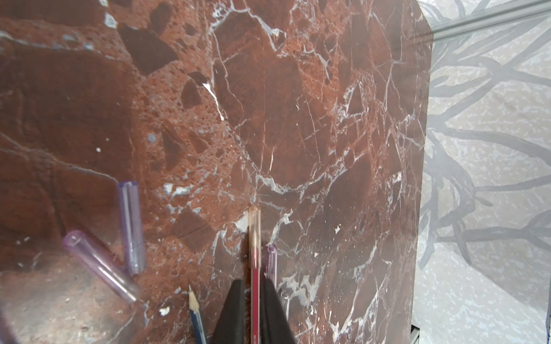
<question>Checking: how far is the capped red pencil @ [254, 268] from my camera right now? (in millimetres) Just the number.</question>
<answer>194</answer>
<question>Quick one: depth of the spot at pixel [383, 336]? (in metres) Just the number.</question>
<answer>0.471</answer>
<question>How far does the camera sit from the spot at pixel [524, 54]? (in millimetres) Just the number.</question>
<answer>554</answer>
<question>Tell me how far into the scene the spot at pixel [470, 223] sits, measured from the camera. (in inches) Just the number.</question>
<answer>24.1</answer>
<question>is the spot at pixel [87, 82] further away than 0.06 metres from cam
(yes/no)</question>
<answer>Yes</answer>
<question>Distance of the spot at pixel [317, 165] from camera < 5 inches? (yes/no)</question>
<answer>No</answer>
